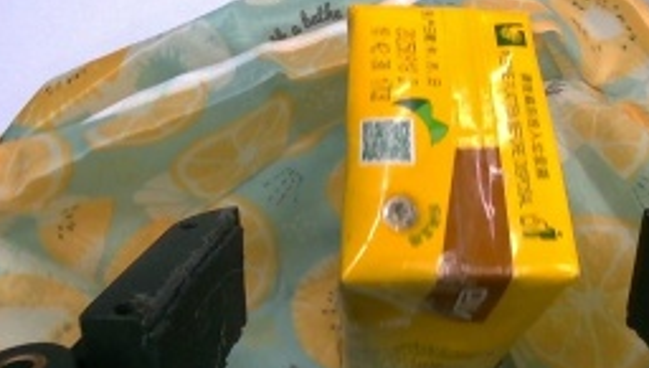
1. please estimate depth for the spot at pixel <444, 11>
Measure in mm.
116 millimeters.
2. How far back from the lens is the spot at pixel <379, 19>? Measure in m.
0.115 meters.
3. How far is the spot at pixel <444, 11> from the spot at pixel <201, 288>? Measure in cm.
7.6 centimeters.
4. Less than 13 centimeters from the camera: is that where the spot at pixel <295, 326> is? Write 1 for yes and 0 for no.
0
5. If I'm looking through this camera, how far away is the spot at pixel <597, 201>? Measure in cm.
15.2 centimeters.
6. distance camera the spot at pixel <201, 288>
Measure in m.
0.080 meters.
